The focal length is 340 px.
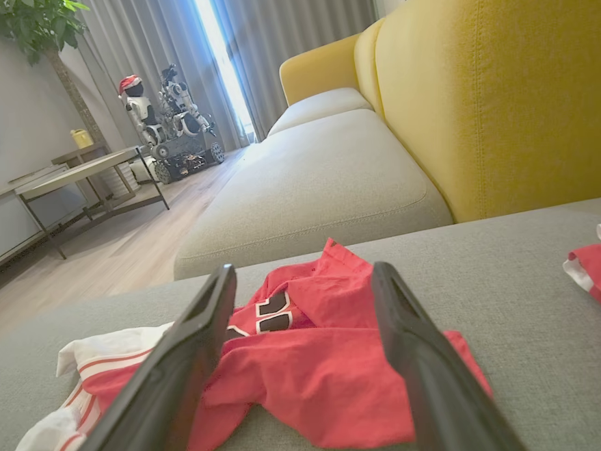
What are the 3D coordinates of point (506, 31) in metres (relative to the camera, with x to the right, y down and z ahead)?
(0.254, -0.238, 0.421)

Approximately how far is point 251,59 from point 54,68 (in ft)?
5.727

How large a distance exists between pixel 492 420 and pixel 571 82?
53.0 centimetres

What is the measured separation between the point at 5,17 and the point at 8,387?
3.454 m

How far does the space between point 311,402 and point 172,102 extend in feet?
11.734

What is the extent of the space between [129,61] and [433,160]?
12.422 feet

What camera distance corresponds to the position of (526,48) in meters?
0.423

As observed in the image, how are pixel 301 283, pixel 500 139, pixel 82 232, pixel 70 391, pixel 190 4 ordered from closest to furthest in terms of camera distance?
1. pixel 301 283
2. pixel 70 391
3. pixel 500 139
4. pixel 82 232
5. pixel 190 4

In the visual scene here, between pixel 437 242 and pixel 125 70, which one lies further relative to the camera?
pixel 125 70

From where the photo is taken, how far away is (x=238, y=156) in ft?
11.101

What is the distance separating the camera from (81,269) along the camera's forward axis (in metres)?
1.806

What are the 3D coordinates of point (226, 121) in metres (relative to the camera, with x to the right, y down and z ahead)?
(-0.789, -1.109, 3.677)

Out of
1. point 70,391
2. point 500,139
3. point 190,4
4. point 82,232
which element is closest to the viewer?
point 70,391

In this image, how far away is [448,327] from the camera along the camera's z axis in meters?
0.254

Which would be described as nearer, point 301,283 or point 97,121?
point 301,283

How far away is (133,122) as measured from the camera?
3534mm

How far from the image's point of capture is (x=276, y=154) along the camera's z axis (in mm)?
1140

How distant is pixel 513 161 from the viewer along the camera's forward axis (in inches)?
19.08

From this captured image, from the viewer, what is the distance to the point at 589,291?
9.26 inches

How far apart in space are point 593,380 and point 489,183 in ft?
1.230

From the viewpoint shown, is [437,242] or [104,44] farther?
[104,44]

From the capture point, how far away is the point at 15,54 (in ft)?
9.102

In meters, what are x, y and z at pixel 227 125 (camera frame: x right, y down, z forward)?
(-0.786, -1.071, 3.696)
